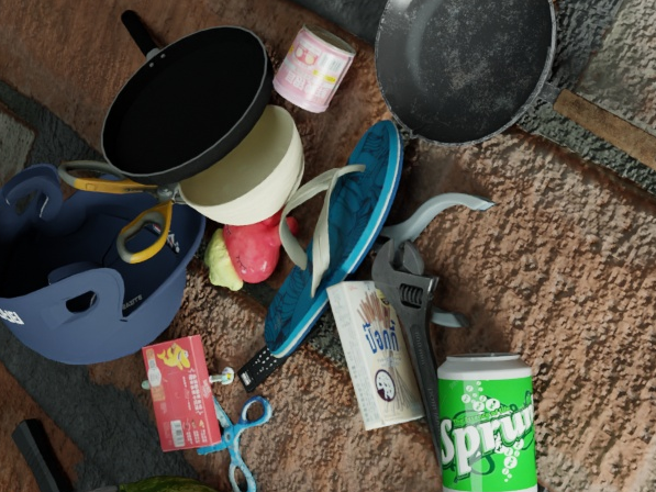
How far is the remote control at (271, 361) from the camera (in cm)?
116.0
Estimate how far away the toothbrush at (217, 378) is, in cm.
124.9
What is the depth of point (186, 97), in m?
1.20
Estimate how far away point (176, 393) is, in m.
1.22
